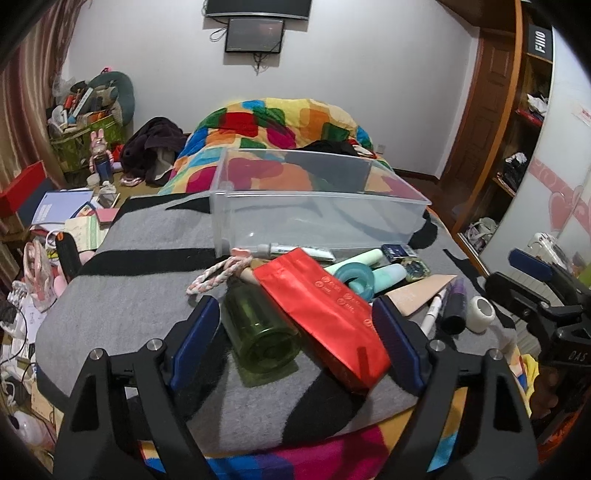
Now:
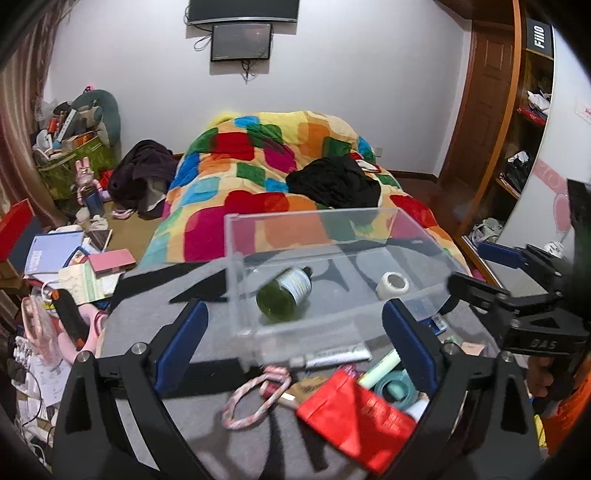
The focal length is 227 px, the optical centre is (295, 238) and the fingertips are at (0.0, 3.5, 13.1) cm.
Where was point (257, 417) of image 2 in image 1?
[217, 281]
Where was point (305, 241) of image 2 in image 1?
[289, 186]
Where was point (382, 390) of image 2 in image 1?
[344, 283]
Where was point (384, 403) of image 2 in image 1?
[340, 283]
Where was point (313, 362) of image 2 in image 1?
[277, 248]
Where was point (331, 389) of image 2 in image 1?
[286, 260]
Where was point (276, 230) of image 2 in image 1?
[264, 171]
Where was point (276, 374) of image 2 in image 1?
[241, 254]
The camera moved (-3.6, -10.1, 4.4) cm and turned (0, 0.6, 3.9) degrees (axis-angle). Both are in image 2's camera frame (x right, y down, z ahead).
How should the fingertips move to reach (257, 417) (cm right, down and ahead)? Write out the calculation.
Match in image 1: (217, 281)
Lens distortion: too large to triangulate
Depth by eye ≈ 13.9 cm
Right of the camera ≈ -3.1 cm
Down from the camera ≈ 14.5 cm
From the fingertips = (right, down, depth) - fingertips = (-3.1, 14.5, 13.9) - (0.0, 3.5, 13.1) = (-3.1, 11.0, 0.8) cm
Would closing now pinch that exact spot? no
